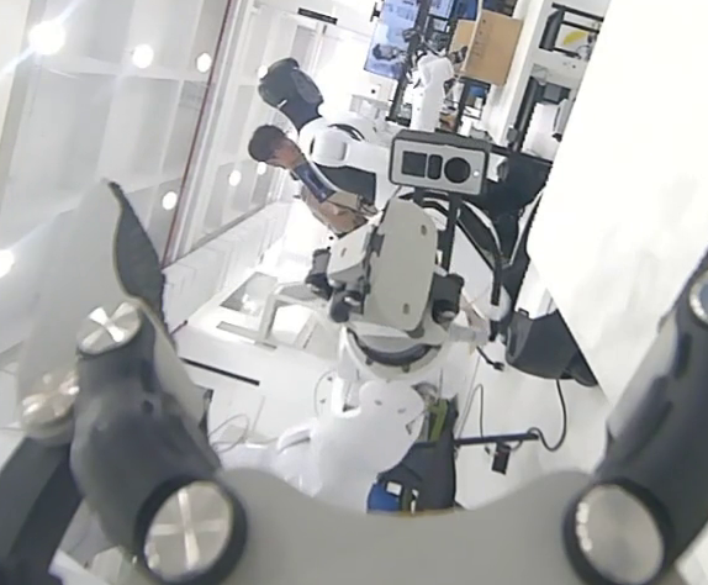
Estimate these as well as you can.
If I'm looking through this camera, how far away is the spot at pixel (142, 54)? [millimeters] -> 5587 mm
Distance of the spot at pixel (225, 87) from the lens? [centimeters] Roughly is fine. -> 652 cm
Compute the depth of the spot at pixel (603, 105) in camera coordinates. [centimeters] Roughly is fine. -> 54 cm
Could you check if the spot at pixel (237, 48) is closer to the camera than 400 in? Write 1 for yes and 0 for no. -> 1
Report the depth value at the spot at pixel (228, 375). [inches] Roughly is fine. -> 264 in
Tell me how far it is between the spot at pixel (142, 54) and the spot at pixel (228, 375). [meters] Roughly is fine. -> 3.56 m
